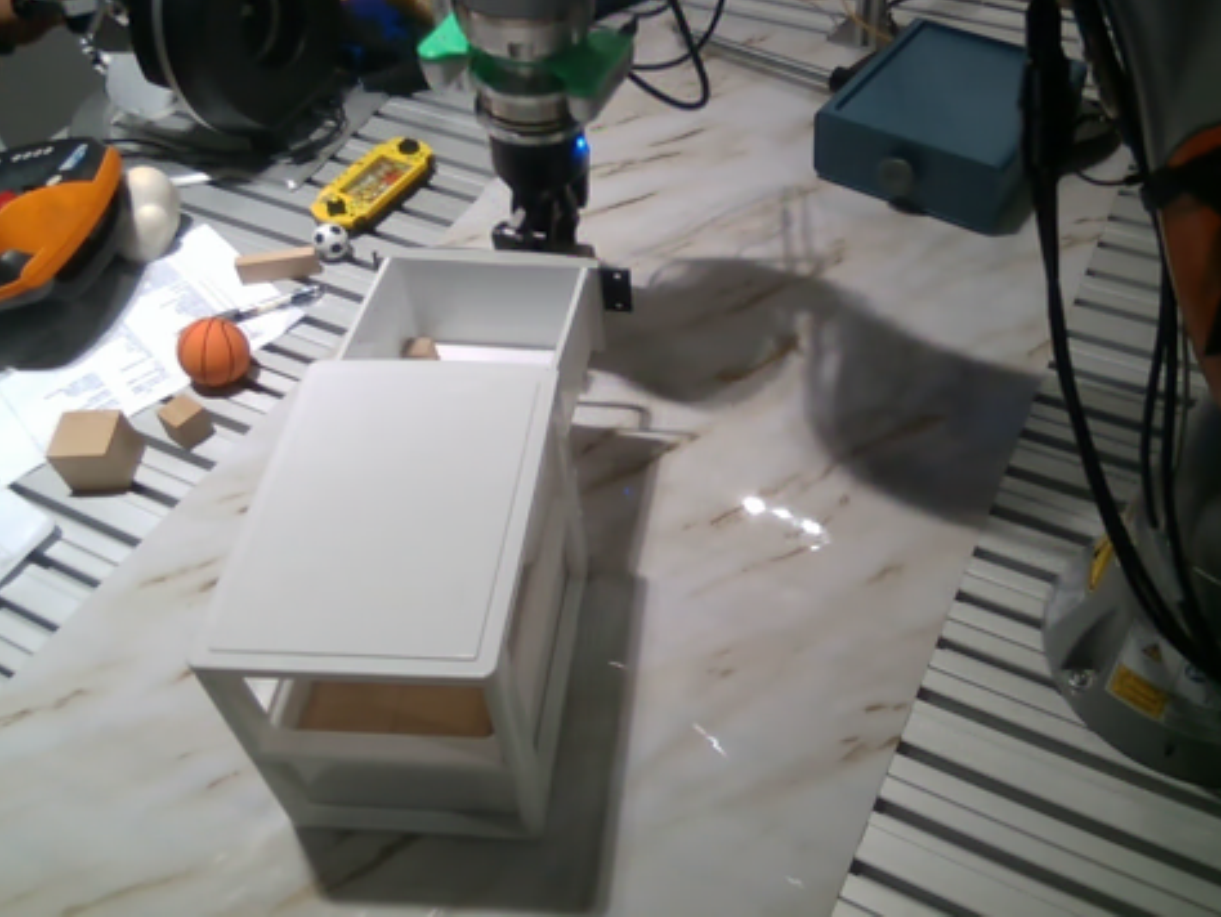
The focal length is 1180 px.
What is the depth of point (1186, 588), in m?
0.684
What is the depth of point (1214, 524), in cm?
66.7
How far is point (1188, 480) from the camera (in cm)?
68.3
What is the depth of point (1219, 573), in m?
0.664
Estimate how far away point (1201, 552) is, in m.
0.669
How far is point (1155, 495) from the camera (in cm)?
70.0
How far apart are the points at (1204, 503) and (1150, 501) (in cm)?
3.6
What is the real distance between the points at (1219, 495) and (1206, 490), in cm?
0.8
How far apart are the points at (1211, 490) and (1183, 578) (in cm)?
5.3
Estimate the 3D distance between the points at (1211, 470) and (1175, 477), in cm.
2.1
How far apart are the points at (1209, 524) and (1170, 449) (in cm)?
5.5
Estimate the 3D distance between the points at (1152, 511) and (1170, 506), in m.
0.014
